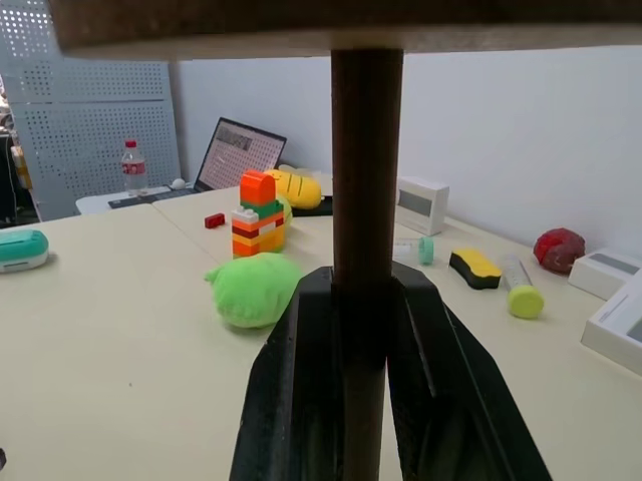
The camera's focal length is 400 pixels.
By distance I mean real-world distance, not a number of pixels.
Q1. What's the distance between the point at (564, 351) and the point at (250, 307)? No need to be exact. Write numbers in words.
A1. Thirty-one centimetres.

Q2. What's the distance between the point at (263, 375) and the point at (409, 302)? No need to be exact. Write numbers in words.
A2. Three centimetres.

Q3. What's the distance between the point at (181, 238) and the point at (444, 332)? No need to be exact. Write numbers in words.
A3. Fifty-three centimetres.

